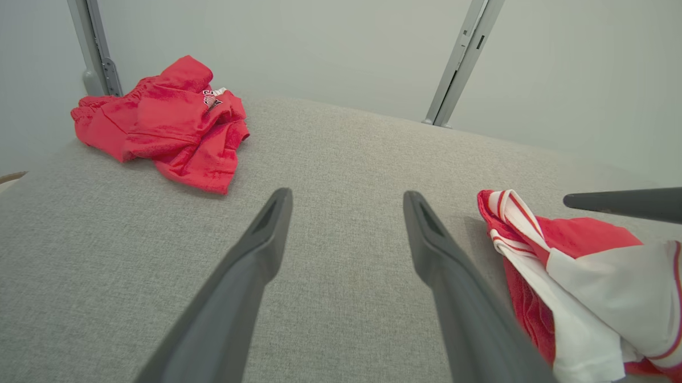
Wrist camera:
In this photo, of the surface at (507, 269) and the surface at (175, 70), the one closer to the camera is the surface at (507, 269).
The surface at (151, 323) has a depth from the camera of 7.3 inches.
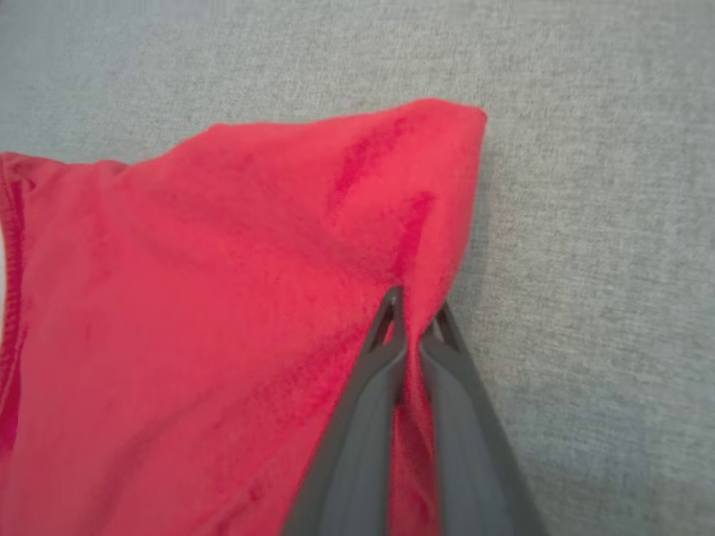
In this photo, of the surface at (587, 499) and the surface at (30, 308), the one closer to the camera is the surface at (587, 499).
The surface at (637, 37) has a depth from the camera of 4.3 inches.
